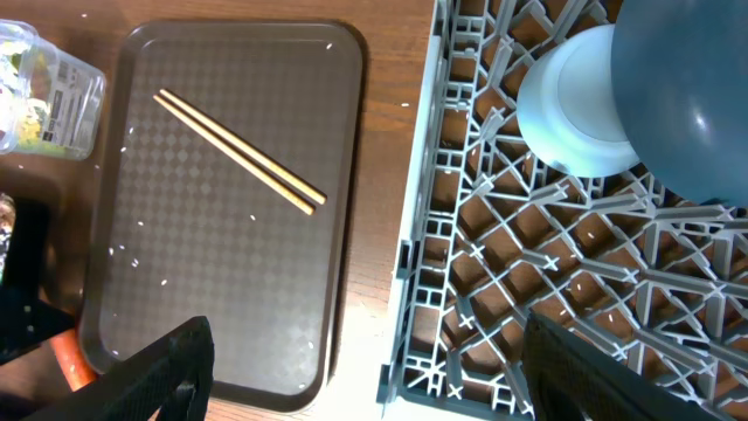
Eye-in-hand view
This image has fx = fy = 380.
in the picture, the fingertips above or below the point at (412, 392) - Above.
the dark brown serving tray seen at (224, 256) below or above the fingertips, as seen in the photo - Above.
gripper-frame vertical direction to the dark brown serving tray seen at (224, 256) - Down.
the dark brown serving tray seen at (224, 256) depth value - 41.8 cm.
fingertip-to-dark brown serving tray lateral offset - Left by 16.3 cm.
